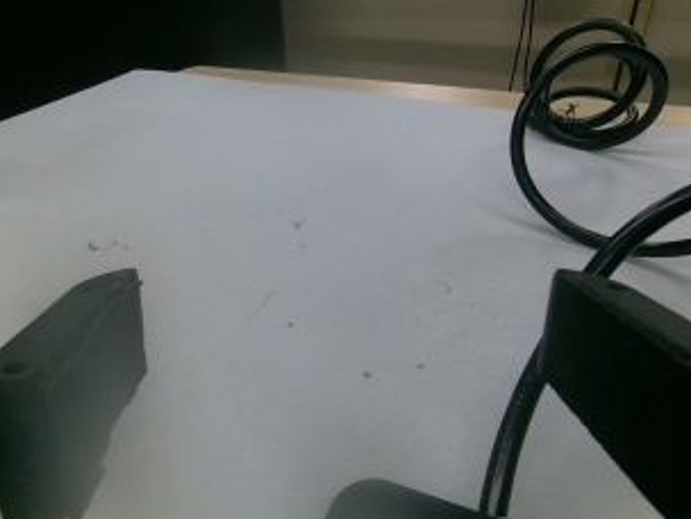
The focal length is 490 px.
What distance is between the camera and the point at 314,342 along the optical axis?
215 millimetres

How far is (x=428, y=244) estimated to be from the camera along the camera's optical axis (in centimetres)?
26.8

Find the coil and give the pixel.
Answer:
(598,78)

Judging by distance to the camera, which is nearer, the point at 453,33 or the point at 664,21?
the point at 664,21

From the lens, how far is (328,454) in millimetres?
171

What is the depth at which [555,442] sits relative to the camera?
0.560ft

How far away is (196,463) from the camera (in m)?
0.17

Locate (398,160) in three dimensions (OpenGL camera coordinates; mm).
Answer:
(37, 70, -354)

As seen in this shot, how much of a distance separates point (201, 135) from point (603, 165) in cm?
30.9

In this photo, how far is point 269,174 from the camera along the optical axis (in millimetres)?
353

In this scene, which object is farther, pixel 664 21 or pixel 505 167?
pixel 664 21

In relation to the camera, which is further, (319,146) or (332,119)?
(332,119)

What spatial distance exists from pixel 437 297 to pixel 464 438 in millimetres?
74

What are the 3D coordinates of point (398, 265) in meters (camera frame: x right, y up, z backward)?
(0.026, -0.003, -0.255)

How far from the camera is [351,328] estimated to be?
0.22 m

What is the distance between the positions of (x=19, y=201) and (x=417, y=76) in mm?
1274

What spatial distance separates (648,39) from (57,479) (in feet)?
4.87

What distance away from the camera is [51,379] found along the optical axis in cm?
6.2
